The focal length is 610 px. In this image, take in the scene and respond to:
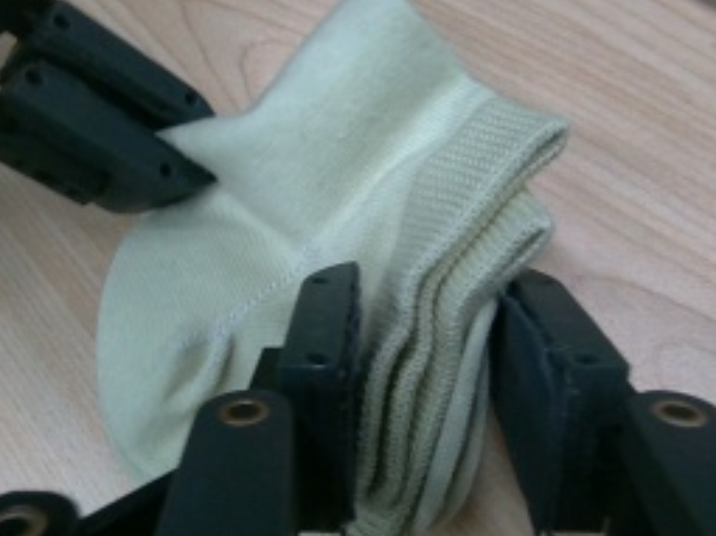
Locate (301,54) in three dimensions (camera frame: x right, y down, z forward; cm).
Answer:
(-0.9, -3.5, 10.0)

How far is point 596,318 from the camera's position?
0.12 meters

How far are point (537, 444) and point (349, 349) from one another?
2.6 cm

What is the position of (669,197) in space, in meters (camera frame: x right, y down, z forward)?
(0.062, -0.014, 0.118)

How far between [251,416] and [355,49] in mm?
59

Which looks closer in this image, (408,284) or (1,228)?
(408,284)

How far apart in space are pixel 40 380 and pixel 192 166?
0.07 m

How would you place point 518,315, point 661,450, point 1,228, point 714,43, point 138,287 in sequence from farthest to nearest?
1. point 1,228
2. point 714,43
3. point 138,287
4. point 518,315
5. point 661,450

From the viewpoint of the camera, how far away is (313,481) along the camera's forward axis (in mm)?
72

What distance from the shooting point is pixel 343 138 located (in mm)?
97

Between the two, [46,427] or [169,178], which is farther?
[46,427]

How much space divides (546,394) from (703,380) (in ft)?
0.18

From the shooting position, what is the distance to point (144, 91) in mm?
121

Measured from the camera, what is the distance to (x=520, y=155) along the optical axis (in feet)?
0.28

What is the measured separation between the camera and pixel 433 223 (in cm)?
8.6

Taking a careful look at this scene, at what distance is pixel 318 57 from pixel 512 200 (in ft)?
0.13

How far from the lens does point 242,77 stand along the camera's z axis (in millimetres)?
154

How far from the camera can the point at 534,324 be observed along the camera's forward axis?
0.08 metres

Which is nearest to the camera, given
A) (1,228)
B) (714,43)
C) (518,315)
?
(518,315)

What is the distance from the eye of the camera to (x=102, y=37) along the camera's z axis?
0.380 feet

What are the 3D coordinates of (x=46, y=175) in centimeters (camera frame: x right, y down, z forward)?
(-5.8, -1.7, 11.6)

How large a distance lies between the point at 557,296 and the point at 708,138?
0.06 m

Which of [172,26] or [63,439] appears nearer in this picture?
[63,439]
